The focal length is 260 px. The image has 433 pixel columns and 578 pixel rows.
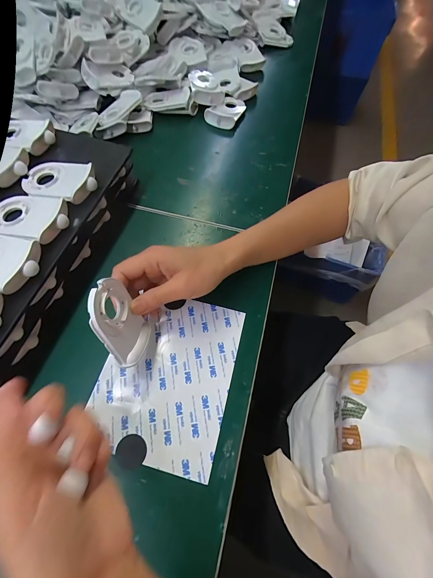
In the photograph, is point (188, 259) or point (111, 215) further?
point (111, 215)

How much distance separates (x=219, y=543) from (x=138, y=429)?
11.7cm

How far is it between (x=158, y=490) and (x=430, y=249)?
0.329 metres

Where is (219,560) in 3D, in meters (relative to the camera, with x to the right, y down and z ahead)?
(0.002, 0.224, 0.218)

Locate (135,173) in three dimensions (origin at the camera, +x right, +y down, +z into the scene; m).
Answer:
(-0.128, -0.183, 0.420)

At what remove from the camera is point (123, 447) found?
257 millimetres

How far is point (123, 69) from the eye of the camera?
1.633 feet

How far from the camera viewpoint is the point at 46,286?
28.3 cm

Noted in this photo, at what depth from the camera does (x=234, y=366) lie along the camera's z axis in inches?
11.50

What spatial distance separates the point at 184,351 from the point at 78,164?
0.264 metres

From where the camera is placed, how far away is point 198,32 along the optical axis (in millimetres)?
635

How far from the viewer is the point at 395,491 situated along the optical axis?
0.622ft

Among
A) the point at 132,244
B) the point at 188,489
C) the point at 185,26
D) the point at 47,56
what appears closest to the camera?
the point at 188,489

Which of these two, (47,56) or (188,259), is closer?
(188,259)

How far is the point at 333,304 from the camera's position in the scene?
4.064 feet

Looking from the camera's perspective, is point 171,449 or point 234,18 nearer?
point 171,449

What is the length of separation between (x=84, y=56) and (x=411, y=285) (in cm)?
61.5

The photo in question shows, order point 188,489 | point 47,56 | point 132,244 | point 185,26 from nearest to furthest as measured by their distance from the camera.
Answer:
point 188,489 < point 132,244 < point 47,56 < point 185,26

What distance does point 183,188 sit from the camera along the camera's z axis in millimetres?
418

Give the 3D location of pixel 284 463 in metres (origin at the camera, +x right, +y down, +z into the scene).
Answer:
(0.103, 0.262, 0.397)

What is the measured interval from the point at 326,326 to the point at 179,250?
0.341 metres

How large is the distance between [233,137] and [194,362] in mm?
426

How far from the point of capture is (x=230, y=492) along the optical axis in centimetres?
24.4
